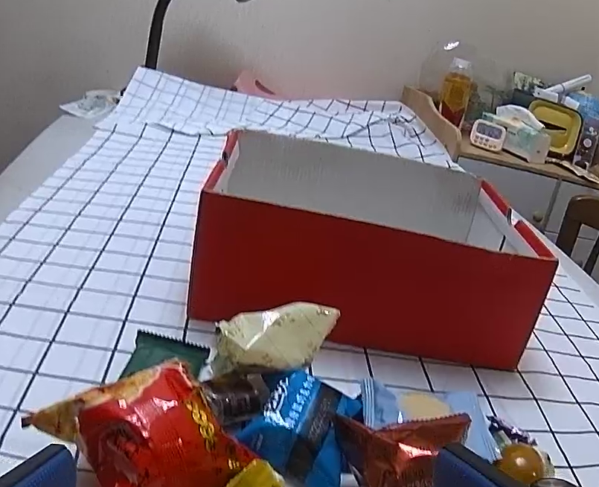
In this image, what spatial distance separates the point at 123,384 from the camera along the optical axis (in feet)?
0.843

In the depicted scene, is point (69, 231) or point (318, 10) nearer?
point (69, 231)

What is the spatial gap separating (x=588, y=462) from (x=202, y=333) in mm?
315

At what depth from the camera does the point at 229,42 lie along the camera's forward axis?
1.301 meters

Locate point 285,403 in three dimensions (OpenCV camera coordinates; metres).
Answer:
(-0.008, 0.091, 0.308)

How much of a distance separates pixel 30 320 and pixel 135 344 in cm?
9.1

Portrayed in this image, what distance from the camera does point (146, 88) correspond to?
1103 mm

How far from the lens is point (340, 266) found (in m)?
0.409

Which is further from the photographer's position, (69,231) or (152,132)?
(152,132)

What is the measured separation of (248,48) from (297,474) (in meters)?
1.201

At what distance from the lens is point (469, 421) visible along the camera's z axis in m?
0.303

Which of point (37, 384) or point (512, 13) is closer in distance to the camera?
point (37, 384)

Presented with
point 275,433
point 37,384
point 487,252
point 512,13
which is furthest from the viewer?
point 512,13

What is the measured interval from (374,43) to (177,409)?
4.213 feet

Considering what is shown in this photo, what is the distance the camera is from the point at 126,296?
1.471 feet

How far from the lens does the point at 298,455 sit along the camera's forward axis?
291mm

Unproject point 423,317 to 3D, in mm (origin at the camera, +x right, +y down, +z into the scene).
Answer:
(97, 56, 428)

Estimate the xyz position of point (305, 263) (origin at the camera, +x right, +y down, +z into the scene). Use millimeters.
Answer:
(4, 14, 409)

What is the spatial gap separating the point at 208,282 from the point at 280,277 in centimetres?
5.5

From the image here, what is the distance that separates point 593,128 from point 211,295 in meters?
1.332

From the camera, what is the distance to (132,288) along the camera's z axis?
461mm

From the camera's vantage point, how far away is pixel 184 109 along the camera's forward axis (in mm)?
1097

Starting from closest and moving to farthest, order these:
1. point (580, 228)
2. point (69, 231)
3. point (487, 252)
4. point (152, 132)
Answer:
point (487, 252) → point (69, 231) → point (152, 132) → point (580, 228)
